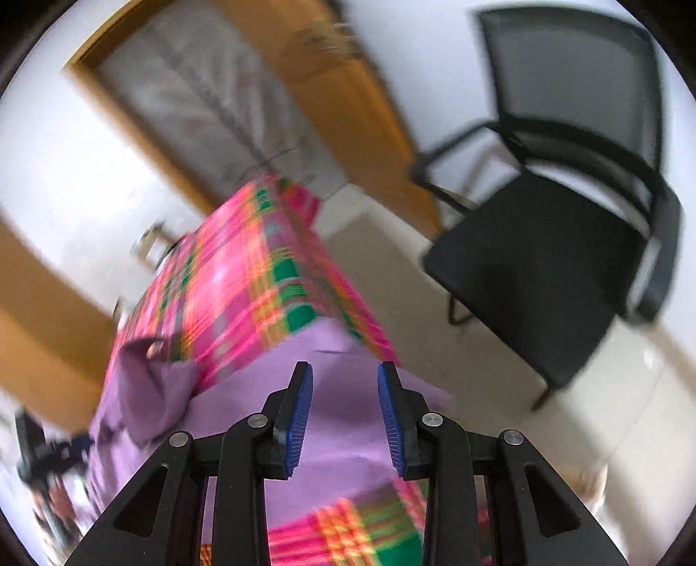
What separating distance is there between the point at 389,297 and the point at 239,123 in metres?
1.382

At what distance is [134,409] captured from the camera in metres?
0.196

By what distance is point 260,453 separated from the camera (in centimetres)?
6.7

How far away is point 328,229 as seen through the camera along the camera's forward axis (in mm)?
1636

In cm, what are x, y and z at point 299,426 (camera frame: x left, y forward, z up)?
(1.6, 8.3, -4.4)

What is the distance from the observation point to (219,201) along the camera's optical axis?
1.525 m

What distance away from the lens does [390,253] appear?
124.5 centimetres

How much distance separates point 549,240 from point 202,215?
5.039 feet

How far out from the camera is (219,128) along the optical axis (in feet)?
4.129

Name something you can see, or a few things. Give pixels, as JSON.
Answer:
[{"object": "black mesh chair", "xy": [548, 261]}]

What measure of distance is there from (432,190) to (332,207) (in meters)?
1.281

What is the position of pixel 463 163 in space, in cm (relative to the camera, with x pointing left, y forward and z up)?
(-45.6, 88.1, 52.8)

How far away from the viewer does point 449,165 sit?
3.176 ft

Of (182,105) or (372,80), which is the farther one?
(182,105)

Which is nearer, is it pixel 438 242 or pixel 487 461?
pixel 487 461

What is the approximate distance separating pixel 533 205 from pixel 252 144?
1.585 metres

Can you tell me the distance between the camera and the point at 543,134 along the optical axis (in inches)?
15.92

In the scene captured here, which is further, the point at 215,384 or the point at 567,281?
the point at 567,281
